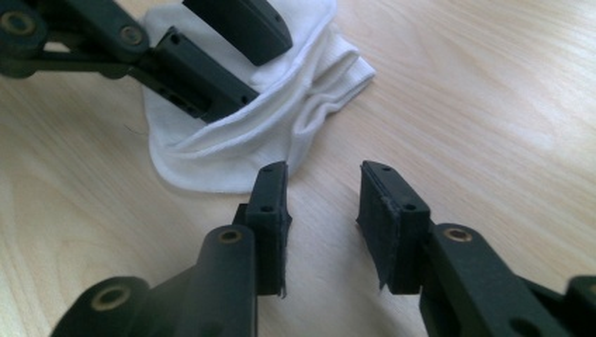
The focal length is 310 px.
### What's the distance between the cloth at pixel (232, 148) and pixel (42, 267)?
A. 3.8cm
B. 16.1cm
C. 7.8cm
C.

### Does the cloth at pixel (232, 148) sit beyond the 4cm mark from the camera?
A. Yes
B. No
A.

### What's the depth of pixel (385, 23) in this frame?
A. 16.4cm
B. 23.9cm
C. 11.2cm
A.

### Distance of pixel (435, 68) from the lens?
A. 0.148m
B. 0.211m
A.

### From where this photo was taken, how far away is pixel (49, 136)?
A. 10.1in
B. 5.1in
B.

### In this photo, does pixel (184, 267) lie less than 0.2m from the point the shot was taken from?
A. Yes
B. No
A.

